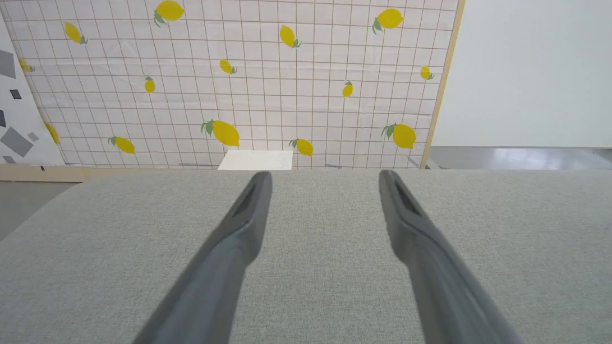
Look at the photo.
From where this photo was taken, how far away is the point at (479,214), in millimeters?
Approx. 321 mm.
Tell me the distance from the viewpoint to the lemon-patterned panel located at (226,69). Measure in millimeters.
Approx. 811 mm.
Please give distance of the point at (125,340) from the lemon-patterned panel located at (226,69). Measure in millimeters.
Approx. 748 mm.
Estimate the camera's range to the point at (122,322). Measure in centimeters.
Approx. 21.6 cm.
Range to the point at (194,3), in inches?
Approx. 28.3 in.
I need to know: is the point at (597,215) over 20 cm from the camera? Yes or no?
Yes.
